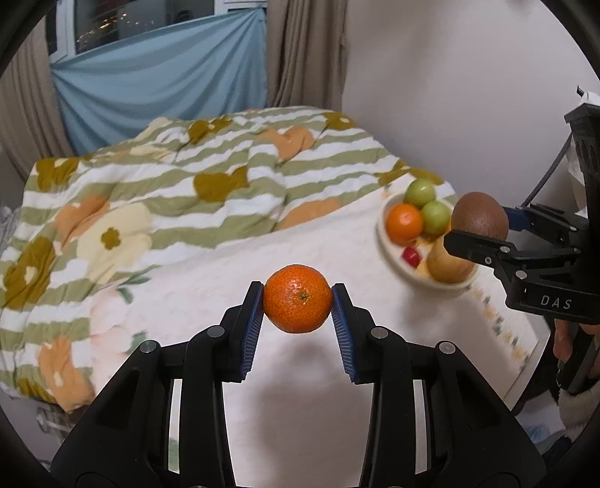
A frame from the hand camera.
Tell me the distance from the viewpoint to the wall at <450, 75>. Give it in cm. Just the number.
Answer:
58.8
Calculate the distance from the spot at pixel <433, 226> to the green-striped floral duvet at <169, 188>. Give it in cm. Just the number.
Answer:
69.4
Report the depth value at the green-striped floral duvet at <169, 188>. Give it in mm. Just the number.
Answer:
627
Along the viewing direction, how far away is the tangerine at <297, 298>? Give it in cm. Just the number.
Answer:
10.3
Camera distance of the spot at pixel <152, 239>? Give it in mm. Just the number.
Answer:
541
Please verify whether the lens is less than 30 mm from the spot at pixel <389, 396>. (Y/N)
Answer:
N.
